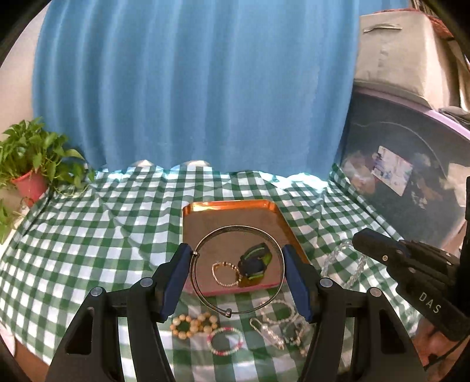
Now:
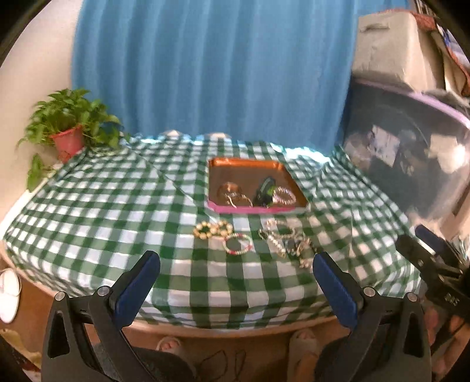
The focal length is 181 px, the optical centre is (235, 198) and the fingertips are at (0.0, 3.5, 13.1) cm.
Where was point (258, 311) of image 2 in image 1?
out of view
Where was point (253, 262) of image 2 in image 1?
[245, 361]
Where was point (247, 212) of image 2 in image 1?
[234, 293]
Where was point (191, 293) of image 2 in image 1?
out of view
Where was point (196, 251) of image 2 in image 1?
[176, 354]
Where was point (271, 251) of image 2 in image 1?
[267, 344]
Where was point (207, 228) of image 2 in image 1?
[186, 323]
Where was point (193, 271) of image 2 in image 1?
[178, 377]
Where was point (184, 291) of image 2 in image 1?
out of view
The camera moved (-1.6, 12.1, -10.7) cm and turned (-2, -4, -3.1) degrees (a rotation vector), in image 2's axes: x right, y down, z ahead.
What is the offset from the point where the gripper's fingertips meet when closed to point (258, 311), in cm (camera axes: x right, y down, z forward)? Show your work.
Same point in image 1: out of view, so can't triangulate
Estimated depth ≈ 25.0 cm
Right of the camera ≈ 3.7 cm
Down from the camera ≈ 18.3 cm
Offset = (right, down, depth) − fingertips = (3.7, 18.3, 25.0) − (0.0, 3.5, 13.1) = (3.7, 14.8, 11.9) cm
Between the fingers? no
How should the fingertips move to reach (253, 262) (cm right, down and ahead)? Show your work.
Same point in image 1: (245, 361)
Lens distortion: too large to triangulate
Estimated depth ≈ 29.3 cm
Right of the camera ≈ 3.1 cm
Down from the camera ≈ 10.9 cm
Offset = (right, down, depth) − fingertips = (3.1, 10.9, 29.3) − (0.0, 3.5, 13.1) = (3.1, 7.4, 16.2) cm
Between the fingers? no
